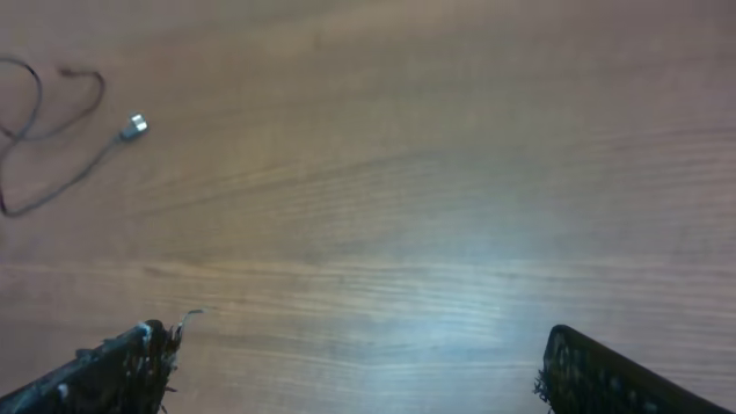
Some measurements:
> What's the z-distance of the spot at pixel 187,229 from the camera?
About 43.1 centimetres from the camera.
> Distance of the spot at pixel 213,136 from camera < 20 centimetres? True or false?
false
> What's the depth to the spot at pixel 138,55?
That's 60.7 centimetres.
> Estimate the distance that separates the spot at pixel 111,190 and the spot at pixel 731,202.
Roughly 66.1 centimetres in a straight line.
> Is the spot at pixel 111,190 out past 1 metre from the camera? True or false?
false
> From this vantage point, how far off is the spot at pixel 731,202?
It's roughly 30.6 centimetres from the lens.
